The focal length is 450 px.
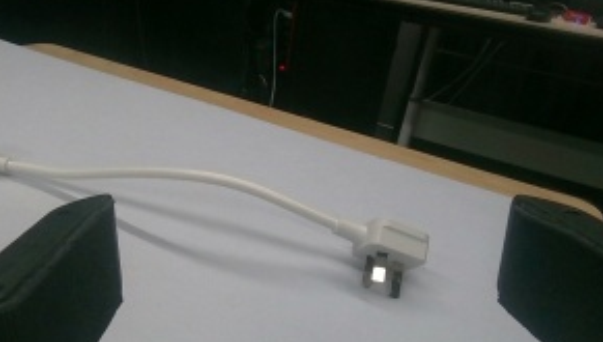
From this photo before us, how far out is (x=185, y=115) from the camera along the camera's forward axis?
46.6 cm

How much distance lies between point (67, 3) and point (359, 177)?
1.457 m

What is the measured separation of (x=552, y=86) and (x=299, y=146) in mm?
1860

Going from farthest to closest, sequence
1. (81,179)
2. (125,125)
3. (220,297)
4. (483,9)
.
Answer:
(483,9)
(125,125)
(81,179)
(220,297)

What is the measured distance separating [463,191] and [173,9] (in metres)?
1.500

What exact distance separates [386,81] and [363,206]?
69.72 inches

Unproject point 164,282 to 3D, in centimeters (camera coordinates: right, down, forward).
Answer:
(-7.4, 6.0, 23.4)

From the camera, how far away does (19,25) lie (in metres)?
1.282

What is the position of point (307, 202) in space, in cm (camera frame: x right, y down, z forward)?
(0.4, 2.4, 34.2)

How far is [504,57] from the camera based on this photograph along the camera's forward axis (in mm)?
1998

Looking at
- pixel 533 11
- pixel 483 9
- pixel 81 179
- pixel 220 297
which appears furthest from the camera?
pixel 483 9

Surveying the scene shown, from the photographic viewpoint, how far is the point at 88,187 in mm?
305

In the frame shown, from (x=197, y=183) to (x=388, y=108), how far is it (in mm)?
1631

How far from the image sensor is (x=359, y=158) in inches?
16.93

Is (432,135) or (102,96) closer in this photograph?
(102,96)

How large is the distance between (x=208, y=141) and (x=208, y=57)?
1.404 metres

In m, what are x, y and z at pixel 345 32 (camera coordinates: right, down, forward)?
(0.192, -0.633, 2.105)

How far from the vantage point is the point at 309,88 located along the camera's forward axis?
2257mm

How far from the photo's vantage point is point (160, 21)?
64.52 inches

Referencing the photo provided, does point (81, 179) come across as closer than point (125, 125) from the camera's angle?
Yes

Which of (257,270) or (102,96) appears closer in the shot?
(257,270)

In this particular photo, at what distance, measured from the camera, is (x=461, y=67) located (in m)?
2.073

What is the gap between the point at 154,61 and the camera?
1696mm
